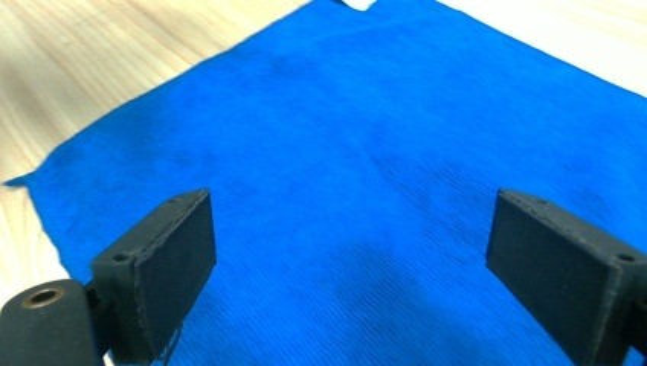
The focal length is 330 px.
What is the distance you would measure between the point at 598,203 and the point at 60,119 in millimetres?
312

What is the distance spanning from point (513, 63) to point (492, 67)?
0.015 metres

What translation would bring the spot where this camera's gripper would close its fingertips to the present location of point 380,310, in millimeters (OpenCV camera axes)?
(16, 46, 29)

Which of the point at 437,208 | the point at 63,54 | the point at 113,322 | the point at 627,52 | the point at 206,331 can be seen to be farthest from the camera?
the point at 63,54

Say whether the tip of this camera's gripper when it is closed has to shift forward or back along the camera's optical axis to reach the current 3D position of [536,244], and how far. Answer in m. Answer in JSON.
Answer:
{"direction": "back", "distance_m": 0.035}

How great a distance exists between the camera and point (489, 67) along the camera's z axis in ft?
0.706

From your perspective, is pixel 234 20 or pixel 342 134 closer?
pixel 342 134

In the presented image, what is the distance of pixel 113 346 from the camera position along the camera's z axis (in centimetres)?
6.4

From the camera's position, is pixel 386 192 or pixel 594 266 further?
pixel 386 192

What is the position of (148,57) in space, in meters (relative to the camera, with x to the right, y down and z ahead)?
(-0.126, -0.092, 0.239)

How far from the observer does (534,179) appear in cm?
17.1

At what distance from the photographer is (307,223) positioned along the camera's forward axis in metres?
0.164

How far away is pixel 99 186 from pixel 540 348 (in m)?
0.223

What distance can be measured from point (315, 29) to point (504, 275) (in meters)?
0.214

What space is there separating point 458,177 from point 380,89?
75 millimetres

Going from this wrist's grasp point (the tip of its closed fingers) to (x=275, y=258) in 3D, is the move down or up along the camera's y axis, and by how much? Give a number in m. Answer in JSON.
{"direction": "down", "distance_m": 0.027}

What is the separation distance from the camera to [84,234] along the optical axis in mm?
165

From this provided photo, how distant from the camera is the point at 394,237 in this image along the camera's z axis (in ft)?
0.517

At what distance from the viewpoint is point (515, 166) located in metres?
0.175

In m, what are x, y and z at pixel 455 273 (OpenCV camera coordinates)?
(0.060, 0.040, 0.147)

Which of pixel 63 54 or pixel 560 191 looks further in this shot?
pixel 63 54

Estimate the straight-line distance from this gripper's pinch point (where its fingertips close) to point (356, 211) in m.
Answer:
0.054

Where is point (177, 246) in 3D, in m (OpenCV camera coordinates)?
(-0.033, 0.014, 0.076)

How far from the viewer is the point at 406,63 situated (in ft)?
0.722

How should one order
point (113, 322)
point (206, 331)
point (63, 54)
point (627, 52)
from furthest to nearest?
1. point (63, 54)
2. point (627, 52)
3. point (206, 331)
4. point (113, 322)

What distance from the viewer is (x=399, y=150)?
18.3 centimetres

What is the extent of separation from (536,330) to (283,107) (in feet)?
0.556
